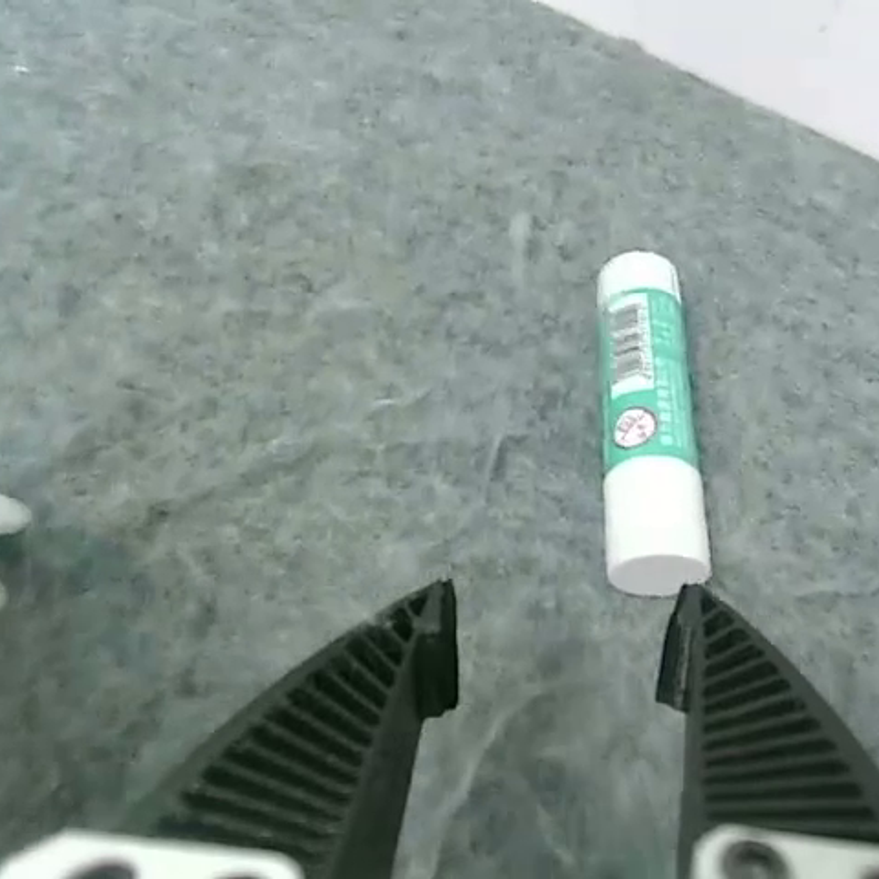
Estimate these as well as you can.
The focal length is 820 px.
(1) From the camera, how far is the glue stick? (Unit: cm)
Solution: 21.5 cm
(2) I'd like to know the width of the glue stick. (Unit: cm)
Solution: 2.5 cm
